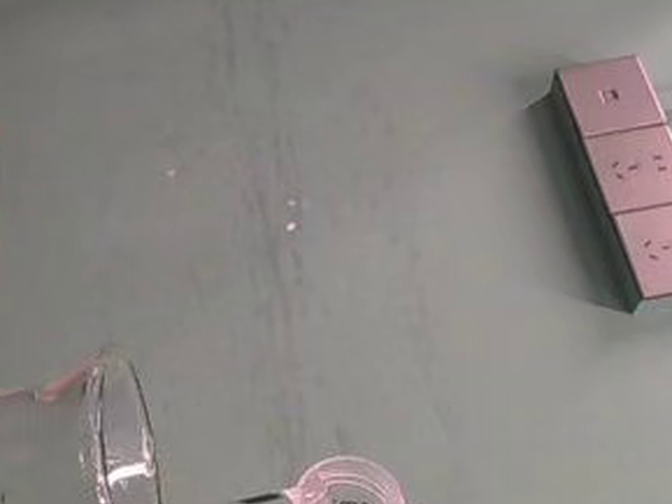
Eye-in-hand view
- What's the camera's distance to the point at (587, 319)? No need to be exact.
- 0.83 m
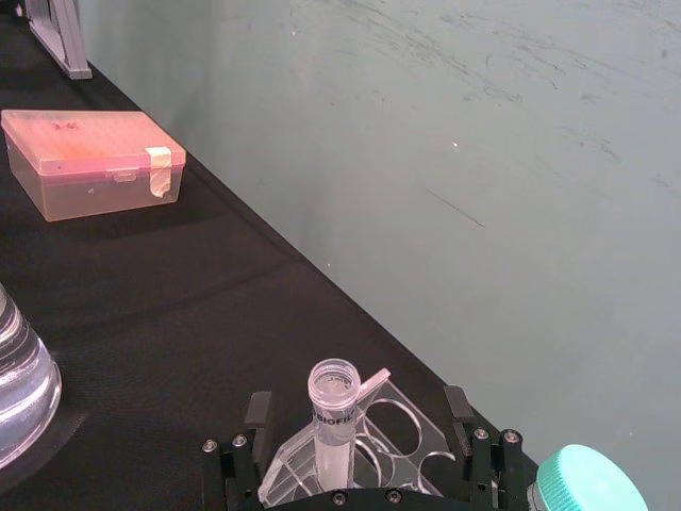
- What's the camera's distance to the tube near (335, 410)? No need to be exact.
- 0.14 m
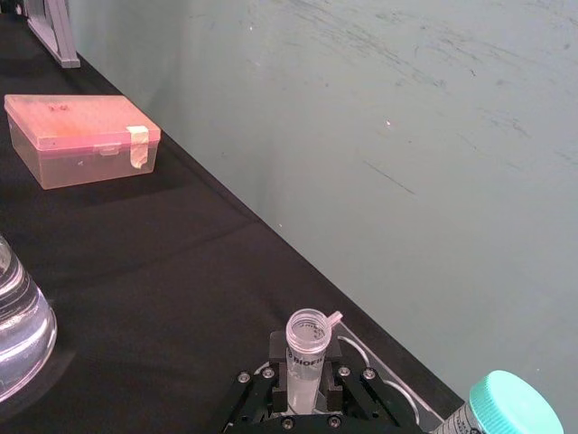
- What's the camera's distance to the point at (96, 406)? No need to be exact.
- 0.21 m
